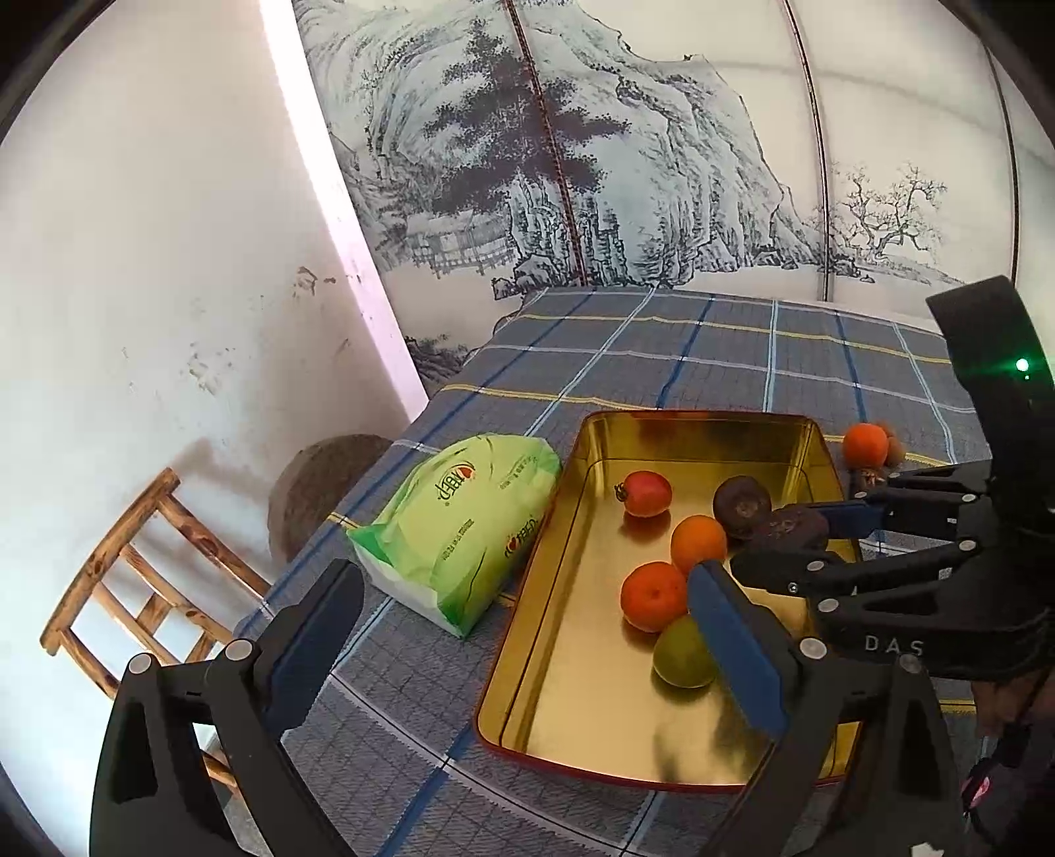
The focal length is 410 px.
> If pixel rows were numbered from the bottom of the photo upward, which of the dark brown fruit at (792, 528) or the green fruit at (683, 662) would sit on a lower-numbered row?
the green fruit
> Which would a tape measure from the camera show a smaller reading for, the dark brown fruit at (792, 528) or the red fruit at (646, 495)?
the dark brown fruit
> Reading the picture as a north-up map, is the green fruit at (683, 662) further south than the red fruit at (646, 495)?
yes
